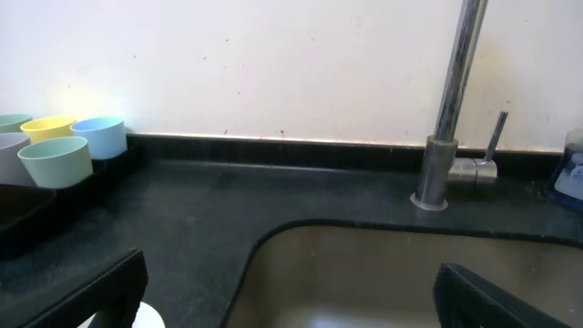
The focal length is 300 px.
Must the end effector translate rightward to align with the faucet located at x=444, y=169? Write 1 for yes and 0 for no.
1
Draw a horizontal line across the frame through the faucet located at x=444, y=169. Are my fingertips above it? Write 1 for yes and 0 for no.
0.
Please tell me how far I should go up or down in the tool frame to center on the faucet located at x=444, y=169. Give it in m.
It's 0.11 metres down in the gripper's frame.
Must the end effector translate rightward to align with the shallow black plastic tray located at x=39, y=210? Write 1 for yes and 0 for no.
0
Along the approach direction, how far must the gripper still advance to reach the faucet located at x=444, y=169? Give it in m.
Roughly 0.26 metres.
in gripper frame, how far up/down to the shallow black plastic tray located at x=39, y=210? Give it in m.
It's 0.13 metres down.
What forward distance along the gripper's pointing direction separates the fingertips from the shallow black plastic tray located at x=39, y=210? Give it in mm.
202 millimetres from the fingertips.
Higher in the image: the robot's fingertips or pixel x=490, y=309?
The robot's fingertips are higher in the image.
